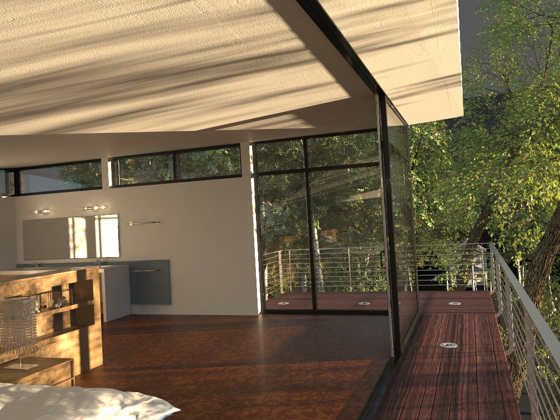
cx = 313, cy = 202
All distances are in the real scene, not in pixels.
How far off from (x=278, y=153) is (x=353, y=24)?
4016 millimetres

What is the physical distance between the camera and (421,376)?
393 cm

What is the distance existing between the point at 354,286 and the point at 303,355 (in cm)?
194

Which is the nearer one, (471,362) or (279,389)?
(279,389)

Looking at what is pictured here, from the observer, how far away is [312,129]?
5.78m

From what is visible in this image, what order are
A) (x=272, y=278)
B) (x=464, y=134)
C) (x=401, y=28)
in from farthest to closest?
(x=464, y=134)
(x=272, y=278)
(x=401, y=28)

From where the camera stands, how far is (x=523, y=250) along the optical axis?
130 feet

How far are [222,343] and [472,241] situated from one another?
11.8 m

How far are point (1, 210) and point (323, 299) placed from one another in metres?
5.60

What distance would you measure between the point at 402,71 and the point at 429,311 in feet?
11.5

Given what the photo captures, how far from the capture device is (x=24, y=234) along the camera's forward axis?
8.15 meters

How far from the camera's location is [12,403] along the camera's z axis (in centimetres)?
222

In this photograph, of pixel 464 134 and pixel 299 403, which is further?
pixel 464 134

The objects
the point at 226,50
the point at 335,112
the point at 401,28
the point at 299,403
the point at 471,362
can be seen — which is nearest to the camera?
the point at 226,50

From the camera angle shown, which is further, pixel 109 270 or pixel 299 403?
pixel 109 270

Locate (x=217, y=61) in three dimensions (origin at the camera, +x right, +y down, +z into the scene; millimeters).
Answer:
(-611, -901, 3084)

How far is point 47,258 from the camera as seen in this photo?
7995 mm

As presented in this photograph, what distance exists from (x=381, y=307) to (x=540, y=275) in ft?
11.9

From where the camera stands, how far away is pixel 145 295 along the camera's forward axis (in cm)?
740

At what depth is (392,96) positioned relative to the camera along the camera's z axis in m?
4.86

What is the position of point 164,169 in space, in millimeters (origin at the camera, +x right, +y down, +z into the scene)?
(-2303, -508, 7448)

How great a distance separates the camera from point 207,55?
2960mm

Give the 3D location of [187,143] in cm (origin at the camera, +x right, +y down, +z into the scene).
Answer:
(-159, -75, 609)
